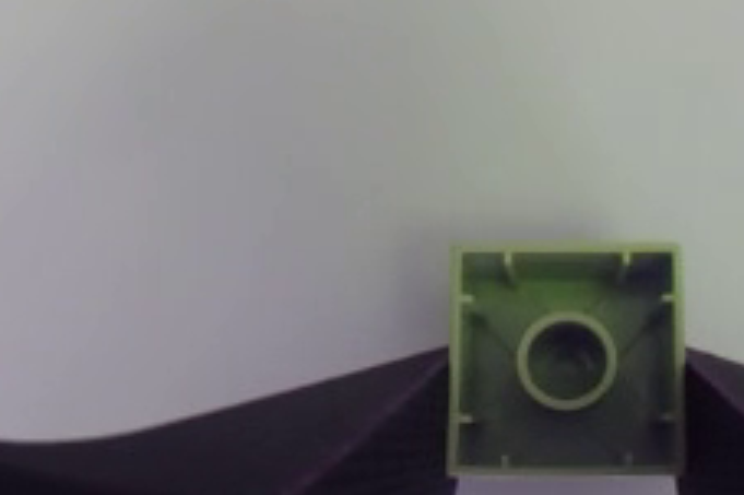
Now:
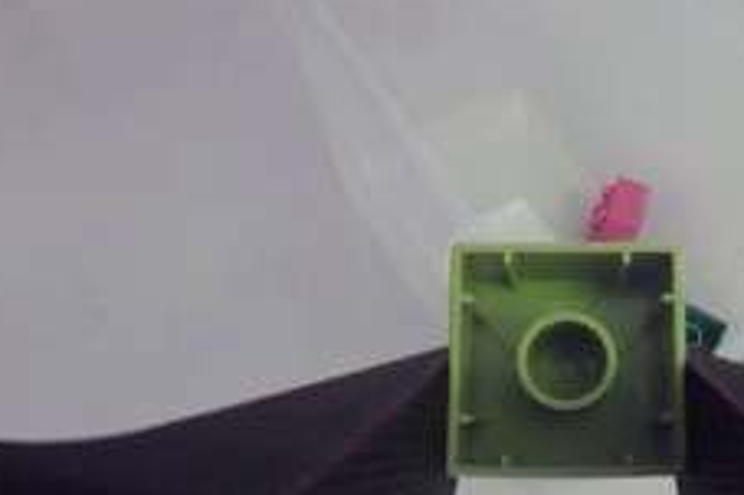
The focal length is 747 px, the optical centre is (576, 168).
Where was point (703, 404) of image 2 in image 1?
on the gripper
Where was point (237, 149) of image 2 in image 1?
out of view
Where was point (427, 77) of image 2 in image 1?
out of view
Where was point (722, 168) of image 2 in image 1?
out of view
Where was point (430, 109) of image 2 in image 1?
out of view
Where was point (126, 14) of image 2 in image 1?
out of view
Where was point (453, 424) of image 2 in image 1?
on the gripper
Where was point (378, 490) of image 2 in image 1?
on the gripper
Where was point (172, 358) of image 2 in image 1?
out of view
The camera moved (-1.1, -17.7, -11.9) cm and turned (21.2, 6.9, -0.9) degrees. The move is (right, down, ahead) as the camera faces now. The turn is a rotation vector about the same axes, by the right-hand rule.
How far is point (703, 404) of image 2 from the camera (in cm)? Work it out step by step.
Same point in image 1: it moves with the camera, so can't triangulate
Depth ≈ 8.5 cm
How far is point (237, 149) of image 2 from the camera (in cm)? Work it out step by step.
Same point in image 1: out of view, so can't triangulate
Depth ≈ 42.6 cm
